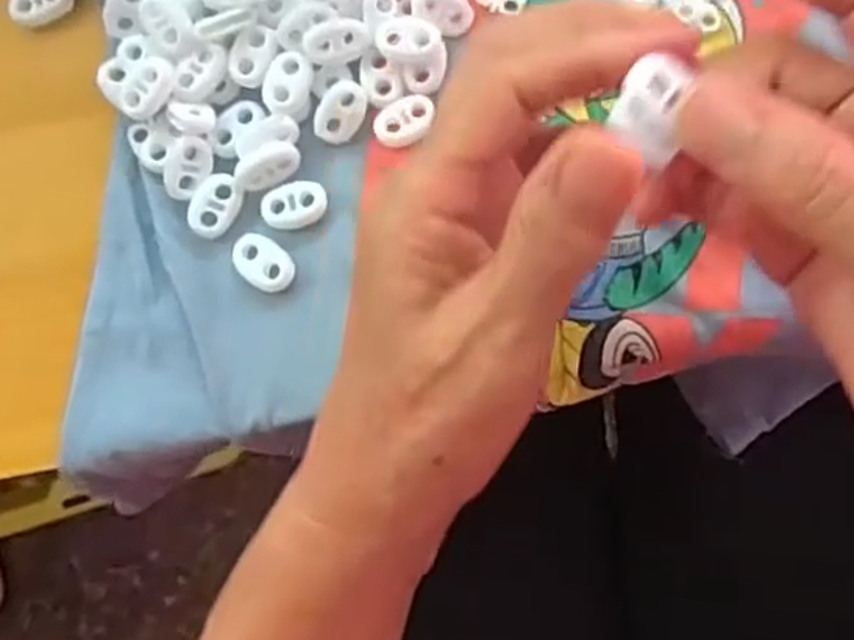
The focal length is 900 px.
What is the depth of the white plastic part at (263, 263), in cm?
30.8
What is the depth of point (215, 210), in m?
0.308
